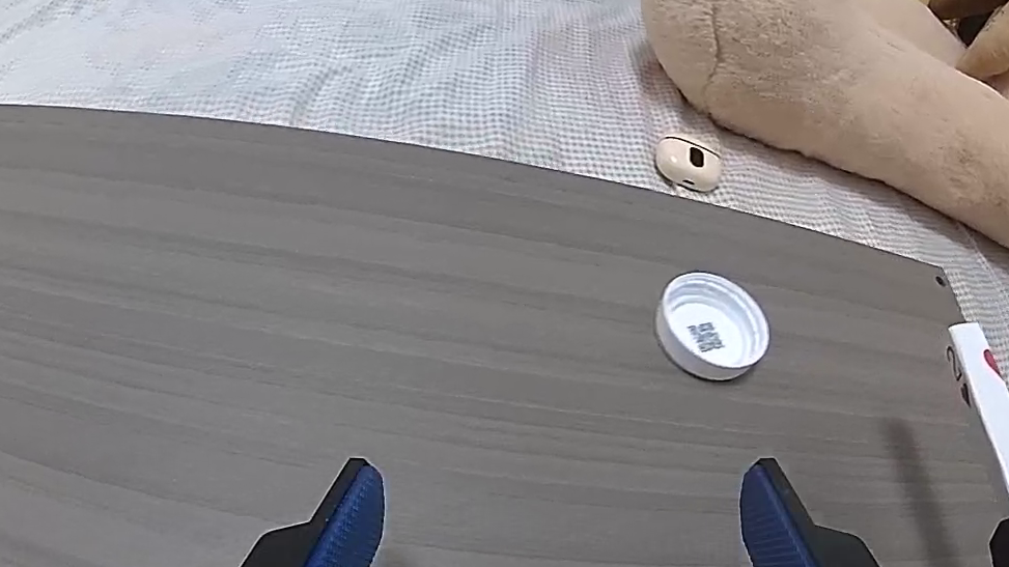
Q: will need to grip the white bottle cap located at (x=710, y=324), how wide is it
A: Close to 1.6 inches.
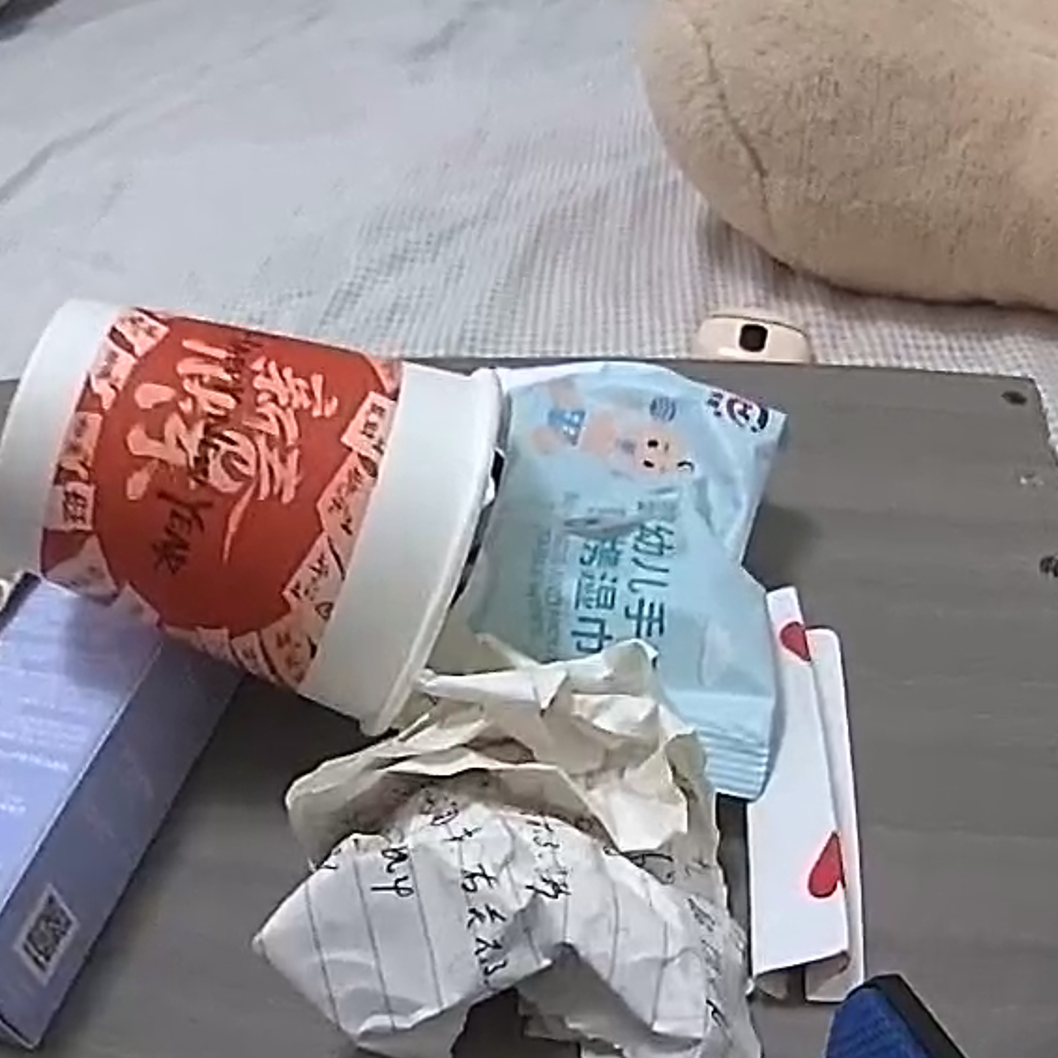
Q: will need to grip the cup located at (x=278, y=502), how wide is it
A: Close to 2.2 inches.
